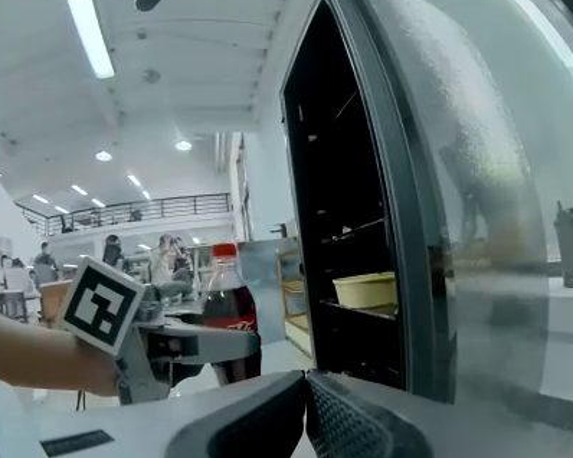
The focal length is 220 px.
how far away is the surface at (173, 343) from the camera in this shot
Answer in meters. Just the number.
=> 0.17
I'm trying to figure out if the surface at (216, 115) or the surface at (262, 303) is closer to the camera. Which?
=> surface at (262, 303)
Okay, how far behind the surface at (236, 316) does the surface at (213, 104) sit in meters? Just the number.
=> 2.68
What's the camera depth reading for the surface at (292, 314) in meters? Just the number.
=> 1.61
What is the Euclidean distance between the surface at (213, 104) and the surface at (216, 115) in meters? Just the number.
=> 0.17
